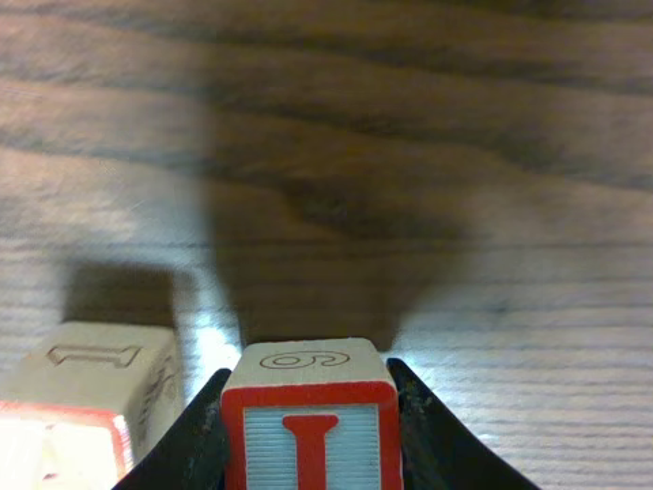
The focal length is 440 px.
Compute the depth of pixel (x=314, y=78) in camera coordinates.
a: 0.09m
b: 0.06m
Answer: a
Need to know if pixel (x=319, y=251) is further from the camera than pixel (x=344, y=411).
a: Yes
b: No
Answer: a
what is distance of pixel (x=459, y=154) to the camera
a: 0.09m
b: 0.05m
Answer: a
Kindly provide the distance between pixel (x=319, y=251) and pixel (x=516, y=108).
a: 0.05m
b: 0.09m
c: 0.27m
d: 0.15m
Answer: a
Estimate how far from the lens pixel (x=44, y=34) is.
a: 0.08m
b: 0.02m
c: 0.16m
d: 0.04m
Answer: a
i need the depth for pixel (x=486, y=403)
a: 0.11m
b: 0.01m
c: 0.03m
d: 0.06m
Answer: a
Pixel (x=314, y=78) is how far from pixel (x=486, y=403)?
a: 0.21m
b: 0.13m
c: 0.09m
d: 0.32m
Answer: c
